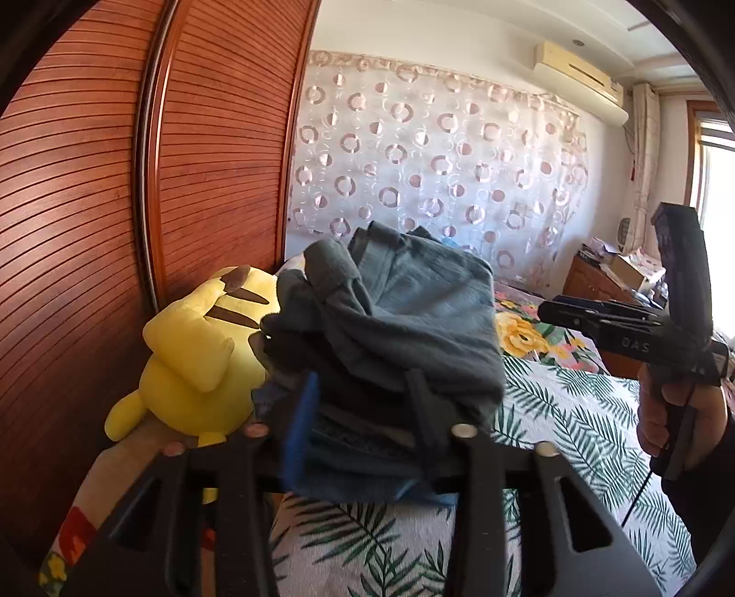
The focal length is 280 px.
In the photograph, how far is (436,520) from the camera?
0.179 metres

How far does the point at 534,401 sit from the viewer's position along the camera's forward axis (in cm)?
31.2

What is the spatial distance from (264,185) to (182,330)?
68.5cm

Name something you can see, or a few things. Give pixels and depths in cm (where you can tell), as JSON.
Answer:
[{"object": "circle-pattern curtain", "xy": [436, 174], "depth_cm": 177.8}, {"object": "grey-blue pants", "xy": [404, 316]}, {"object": "yellow plush toy", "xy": [197, 363], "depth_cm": 34.0}]

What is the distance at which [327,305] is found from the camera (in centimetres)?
14.4

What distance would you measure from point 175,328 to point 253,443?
15.01 inches

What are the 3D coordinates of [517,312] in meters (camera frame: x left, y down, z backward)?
(-0.705, 0.013, -1.146)

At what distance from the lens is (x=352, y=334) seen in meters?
0.143

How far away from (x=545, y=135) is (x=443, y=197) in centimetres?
98.0

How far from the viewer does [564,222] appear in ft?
5.599

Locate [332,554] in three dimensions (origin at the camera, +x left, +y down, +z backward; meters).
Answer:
(0.020, 0.175, -0.147)

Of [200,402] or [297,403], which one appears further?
[200,402]

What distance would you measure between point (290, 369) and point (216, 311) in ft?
1.196

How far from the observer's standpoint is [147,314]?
0.486m

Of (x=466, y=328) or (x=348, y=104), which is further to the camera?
(x=348, y=104)

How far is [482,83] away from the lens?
1.392 m

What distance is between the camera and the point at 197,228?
1.921 feet

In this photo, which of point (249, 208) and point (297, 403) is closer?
point (297, 403)
